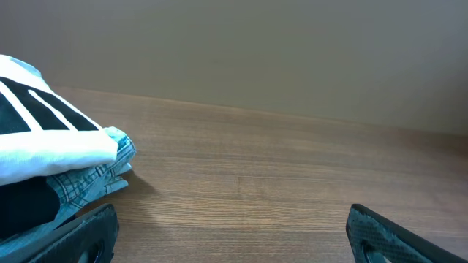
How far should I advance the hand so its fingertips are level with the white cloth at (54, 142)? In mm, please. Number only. 90
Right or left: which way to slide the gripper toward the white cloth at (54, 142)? left
